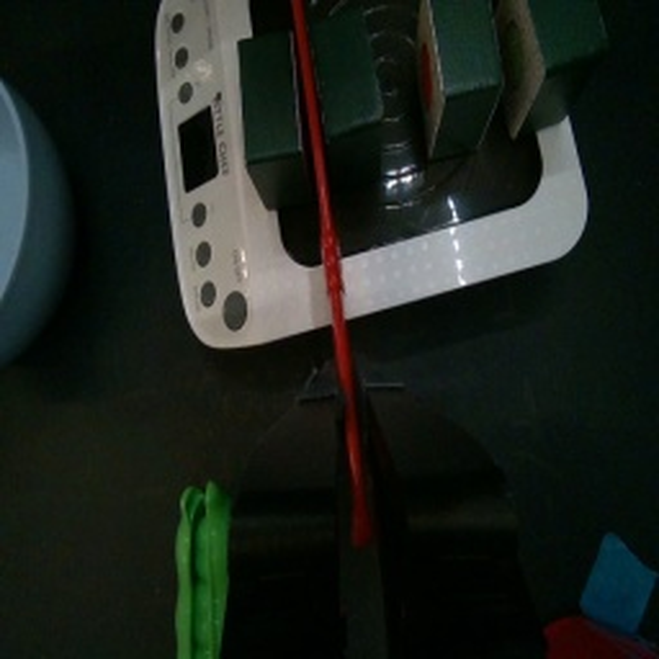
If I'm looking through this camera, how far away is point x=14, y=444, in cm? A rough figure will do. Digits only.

18

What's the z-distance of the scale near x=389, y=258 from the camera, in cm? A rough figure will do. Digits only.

15

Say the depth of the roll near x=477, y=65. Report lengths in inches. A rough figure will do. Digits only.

5

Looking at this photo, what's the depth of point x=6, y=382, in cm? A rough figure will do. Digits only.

19

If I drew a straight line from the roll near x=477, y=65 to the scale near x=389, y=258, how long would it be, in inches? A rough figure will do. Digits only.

2

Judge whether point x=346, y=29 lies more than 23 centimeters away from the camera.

no

